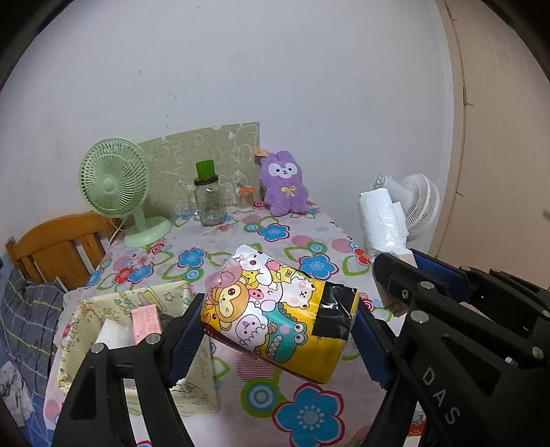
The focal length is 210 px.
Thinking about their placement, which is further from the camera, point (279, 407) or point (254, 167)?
point (254, 167)

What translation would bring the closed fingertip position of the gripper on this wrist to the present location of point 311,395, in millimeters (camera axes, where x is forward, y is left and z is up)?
(80, -44, -159)

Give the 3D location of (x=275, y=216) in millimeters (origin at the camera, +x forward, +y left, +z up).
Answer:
(640, 5, 73)

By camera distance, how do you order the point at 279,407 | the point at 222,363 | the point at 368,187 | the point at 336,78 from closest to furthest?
the point at 279,407, the point at 222,363, the point at 336,78, the point at 368,187

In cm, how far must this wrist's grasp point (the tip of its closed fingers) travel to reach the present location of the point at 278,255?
34.0

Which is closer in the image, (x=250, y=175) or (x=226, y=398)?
(x=226, y=398)

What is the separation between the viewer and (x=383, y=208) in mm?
135

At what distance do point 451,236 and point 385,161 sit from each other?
0.656 meters

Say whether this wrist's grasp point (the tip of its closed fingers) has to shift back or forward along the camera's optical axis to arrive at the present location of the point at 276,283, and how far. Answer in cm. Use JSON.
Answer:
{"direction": "back", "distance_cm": 2.4}

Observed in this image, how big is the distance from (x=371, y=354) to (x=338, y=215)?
0.855 meters

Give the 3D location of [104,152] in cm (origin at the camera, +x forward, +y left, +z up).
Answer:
(34.9, 41.5, 21.3)

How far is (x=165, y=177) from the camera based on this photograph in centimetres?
63.2

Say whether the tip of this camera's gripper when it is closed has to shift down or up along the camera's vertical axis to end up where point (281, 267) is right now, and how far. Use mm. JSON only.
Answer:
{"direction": "up", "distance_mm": 20}

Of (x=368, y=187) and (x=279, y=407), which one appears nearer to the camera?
(x=279, y=407)

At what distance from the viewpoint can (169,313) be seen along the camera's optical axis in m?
0.267

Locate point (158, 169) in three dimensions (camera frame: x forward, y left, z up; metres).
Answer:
(0.610, 0.403, 0.242)

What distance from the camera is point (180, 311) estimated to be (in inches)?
10.69

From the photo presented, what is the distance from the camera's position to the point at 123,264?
45.9 cm

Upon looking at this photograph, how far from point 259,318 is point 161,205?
2.383 ft

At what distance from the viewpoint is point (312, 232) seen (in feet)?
1.797

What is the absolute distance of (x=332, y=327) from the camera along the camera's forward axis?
91mm

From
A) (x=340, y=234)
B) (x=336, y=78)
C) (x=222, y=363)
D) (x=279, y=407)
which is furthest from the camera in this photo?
(x=336, y=78)

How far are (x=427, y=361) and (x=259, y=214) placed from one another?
2.098 ft

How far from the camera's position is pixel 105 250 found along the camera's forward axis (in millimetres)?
677

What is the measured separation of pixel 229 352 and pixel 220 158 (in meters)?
0.594

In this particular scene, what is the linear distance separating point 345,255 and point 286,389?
0.315 meters

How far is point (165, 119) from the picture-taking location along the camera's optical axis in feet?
1.748
